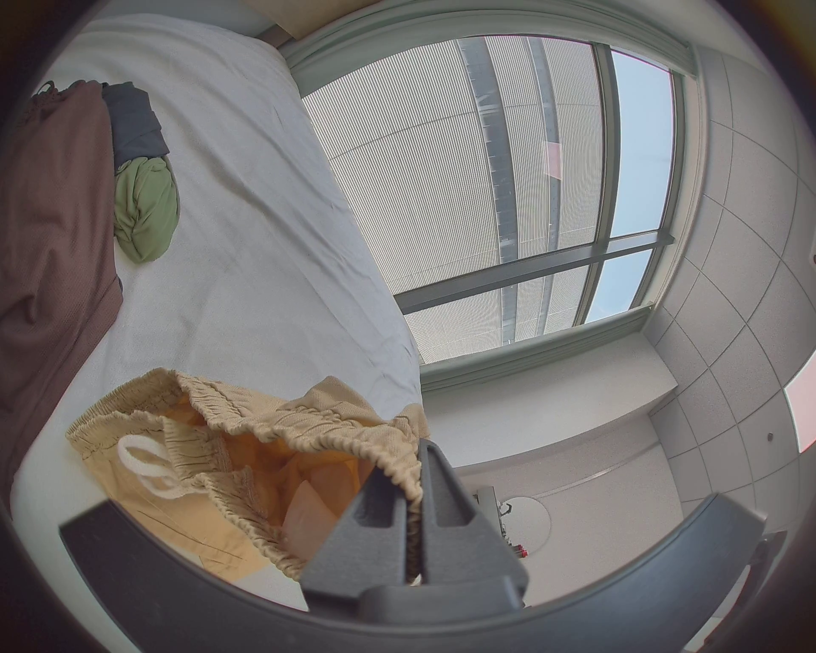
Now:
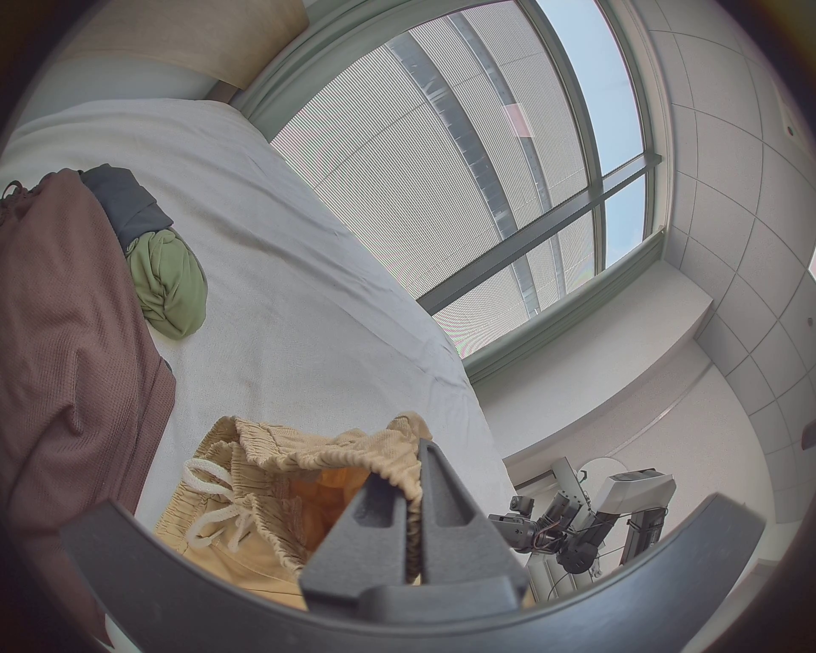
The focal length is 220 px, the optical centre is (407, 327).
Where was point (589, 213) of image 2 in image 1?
[586, 267]
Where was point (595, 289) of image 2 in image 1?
[568, 339]
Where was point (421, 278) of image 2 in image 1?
[407, 276]
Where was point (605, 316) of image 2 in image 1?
[569, 367]
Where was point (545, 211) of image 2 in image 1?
[547, 251]
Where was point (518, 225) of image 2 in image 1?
[519, 256]
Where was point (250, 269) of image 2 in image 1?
[228, 215]
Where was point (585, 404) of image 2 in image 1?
[525, 442]
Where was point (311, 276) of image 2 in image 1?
[288, 239]
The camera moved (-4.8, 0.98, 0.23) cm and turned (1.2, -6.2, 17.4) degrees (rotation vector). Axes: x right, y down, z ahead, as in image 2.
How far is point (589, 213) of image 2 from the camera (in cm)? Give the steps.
Same point in image 1: (586, 267)
Lens distortion: too large to triangulate
Depth by eye ≈ 130.3 cm
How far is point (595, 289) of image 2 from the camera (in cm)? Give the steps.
Same point in image 1: (568, 339)
Lens distortion: too large to triangulate
Depth by eye ≈ 161.7 cm
